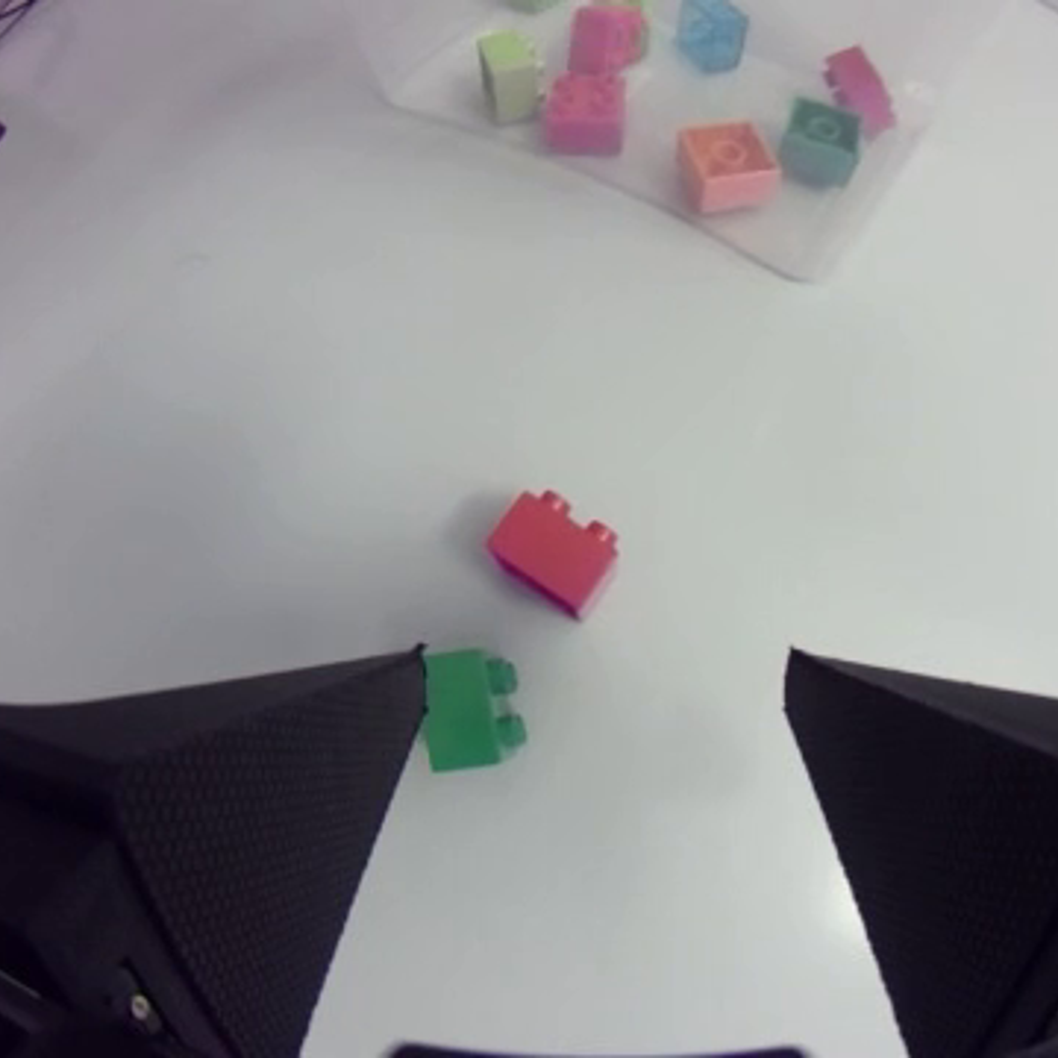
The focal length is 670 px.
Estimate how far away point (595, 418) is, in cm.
22.4
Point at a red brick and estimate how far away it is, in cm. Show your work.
Location: (551, 548)
Edges: (504, 515), (604, 582)
Size in pixels = √((604 − 504)² + (582 − 515)²) = 120 px
Physical size ≈ 3.3 cm
Depth = focal length × physical size ÷ size in pixels = 670 × 3.3 ÷ 120 = 18.4 cm
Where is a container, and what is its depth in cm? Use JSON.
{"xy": [783, 213], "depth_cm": 25.1}
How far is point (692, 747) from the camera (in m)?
0.192
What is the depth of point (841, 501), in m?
0.216
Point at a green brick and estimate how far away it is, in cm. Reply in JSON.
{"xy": [474, 712], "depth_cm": 16.5}
